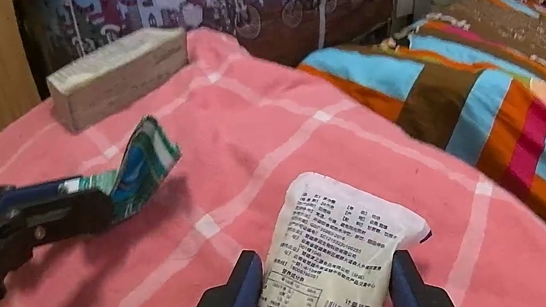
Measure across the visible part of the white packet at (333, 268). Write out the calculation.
True size ≈ 4.5 cm
Opposite edges: (271, 243), (388, 290)
Size in pixels = √((388 − 271)² + (290 − 243)²) = 126 px
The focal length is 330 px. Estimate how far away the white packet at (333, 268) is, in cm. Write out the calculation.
Depth = focal length × true size / size in pixels = 330 × 4.5 / 126 = 11.8 cm
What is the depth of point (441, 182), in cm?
16.5
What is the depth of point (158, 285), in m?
0.119
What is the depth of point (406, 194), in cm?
15.7
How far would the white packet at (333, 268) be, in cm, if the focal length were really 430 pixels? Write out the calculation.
Depth = focal length × true size / size in pixels = 430 × 4.5 / 126 = 15.4 cm
